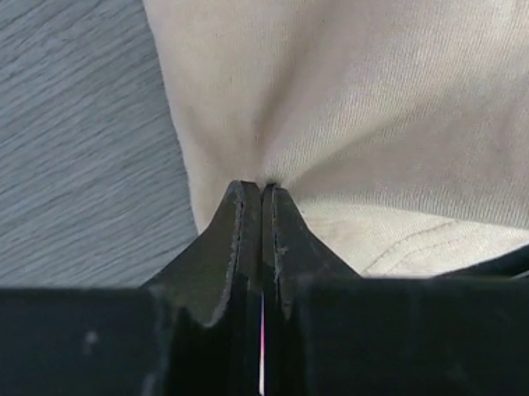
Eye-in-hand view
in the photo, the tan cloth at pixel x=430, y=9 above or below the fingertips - above
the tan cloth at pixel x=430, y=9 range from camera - 14 cm
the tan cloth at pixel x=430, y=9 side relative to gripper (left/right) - right
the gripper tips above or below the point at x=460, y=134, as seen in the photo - below
